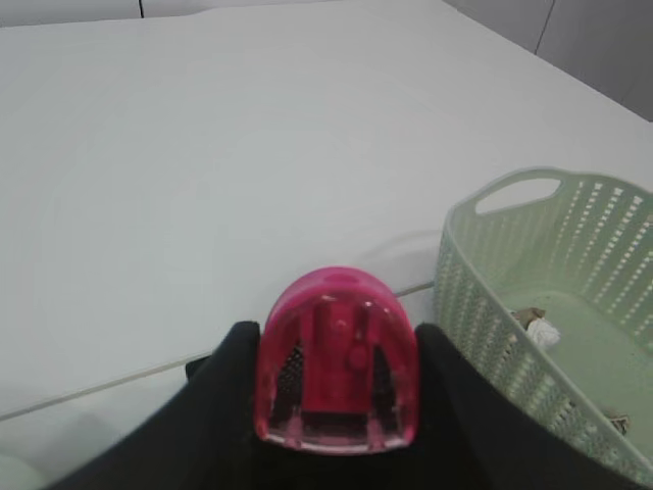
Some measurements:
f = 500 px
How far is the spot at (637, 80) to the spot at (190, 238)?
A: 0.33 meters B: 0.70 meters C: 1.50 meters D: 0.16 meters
C

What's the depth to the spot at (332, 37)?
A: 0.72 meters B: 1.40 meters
A

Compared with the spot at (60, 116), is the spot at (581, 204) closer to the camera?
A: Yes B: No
A

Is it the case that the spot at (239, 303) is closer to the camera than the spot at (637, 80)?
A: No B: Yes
B

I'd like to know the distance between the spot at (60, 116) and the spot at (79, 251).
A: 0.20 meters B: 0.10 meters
A

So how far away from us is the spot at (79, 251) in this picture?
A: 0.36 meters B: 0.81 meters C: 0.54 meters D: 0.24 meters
A

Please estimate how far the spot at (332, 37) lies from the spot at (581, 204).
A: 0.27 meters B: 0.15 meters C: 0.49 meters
C

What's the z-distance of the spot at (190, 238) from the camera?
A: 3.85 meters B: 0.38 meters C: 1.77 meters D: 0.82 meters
B

